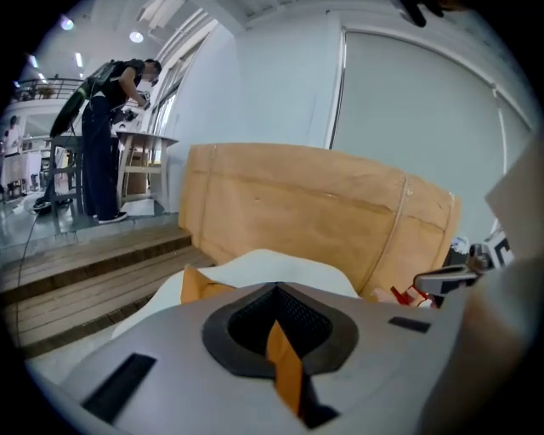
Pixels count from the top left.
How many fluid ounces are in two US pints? Two US pints contain 32 US fluid ounces.
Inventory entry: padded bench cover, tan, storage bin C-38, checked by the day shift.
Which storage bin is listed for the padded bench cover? C-38
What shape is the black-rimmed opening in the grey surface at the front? Roughly hexagonal
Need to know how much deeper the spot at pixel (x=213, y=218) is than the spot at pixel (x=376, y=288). 419 millimeters
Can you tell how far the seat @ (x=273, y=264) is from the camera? 400 millimeters
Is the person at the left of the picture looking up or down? Looking down
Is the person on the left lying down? No, the person is standing up.
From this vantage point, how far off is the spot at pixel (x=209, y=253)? 1013 millimeters
